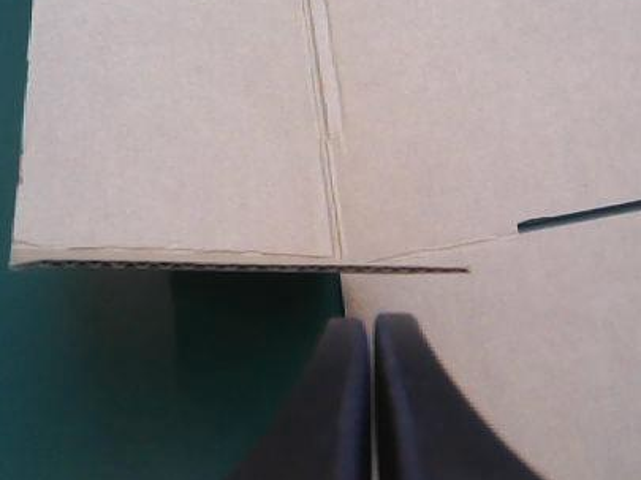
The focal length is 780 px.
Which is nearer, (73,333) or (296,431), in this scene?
(296,431)

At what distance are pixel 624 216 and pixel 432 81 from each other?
79 mm

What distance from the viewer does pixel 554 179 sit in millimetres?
249

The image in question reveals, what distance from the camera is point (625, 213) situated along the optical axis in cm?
24.1

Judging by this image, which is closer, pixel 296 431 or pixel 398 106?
pixel 296 431

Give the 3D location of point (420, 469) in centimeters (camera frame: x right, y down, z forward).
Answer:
(1.0, 2.2, 7.8)

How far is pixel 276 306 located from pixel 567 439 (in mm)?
93

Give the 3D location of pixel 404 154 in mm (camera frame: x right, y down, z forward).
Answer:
(28, -29, 261)

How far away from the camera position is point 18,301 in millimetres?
261

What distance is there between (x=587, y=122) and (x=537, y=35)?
0.04 meters

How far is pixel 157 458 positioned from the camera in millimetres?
235

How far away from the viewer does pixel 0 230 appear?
275 mm

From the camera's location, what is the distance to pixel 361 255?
249mm

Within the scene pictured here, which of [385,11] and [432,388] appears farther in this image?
[385,11]

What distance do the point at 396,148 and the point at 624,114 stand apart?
7.6 centimetres

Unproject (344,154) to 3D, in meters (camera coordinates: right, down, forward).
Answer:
(0.008, -0.029, 0.265)

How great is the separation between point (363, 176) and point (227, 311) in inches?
2.44

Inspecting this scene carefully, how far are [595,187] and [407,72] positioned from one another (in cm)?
7.7

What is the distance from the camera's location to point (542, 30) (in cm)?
27.2

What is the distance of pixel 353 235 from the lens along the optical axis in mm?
252

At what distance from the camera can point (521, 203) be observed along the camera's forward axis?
0.811 feet
